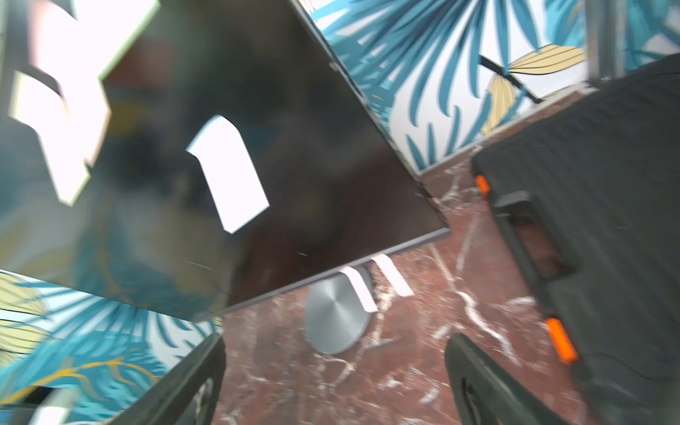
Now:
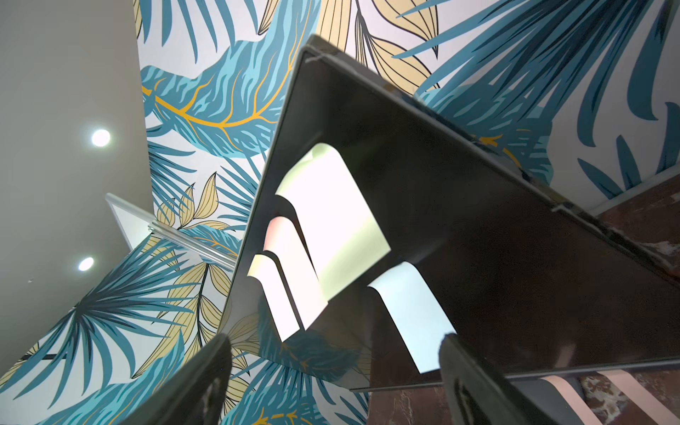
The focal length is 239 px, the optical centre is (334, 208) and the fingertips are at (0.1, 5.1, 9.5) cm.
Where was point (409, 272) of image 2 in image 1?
[225, 129]
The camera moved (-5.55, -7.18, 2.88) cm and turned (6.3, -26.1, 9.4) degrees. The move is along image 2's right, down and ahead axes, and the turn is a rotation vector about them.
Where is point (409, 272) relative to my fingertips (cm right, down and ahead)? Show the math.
In image 1: (225, 129)
Lens distortion: small, but non-square pixels can throw off triangulation
Depth by eye ≈ 17.9 cm
Right of the camera ≈ 5.7 cm
Down from the camera ≈ 4.5 cm
From the fingertips = (right, down, depth) − fingertips = (5.7, 4.5, 17.9) − (0.1, 5.1, 9.5) = (5.6, -0.6, 8.4) cm
Between the fingers? no
